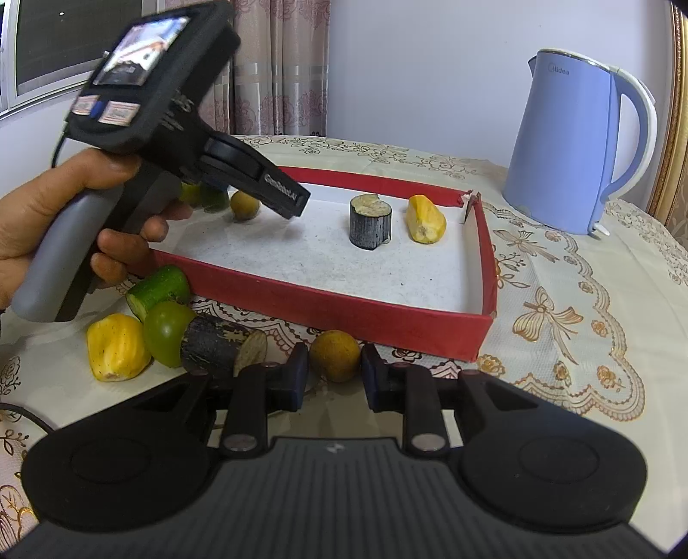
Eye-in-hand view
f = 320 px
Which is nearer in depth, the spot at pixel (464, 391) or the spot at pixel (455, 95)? the spot at pixel (464, 391)
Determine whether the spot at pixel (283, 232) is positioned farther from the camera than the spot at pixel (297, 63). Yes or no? no
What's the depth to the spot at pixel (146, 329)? 15.4 cm
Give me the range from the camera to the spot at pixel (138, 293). 17.1 cm
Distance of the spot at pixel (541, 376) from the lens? 15.8 cm
